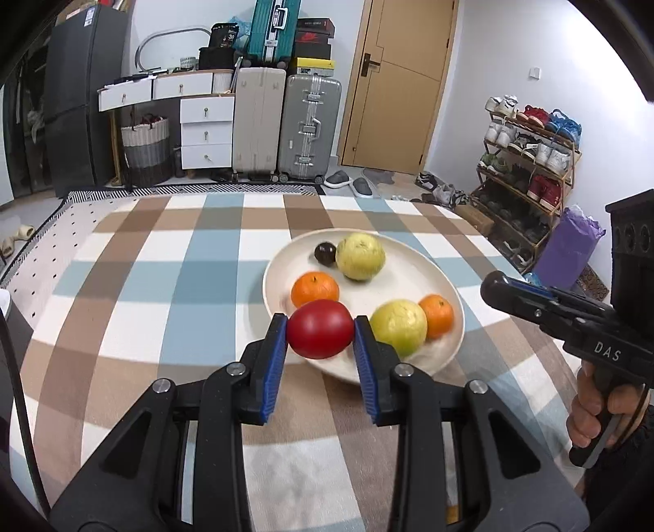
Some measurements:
Operator: If a fog effect that thickens with distance were added to this image, which of the red tomato at 321,327 or the large yellow-green fruit at 398,324 would look more washed out?
Robot: the large yellow-green fruit
Operator: To make 'the red tomato at 321,327 is ___ the camera than the large yellow-green fruit at 398,324' false, which would you put in the blank, closer to or farther from?
Robot: farther from
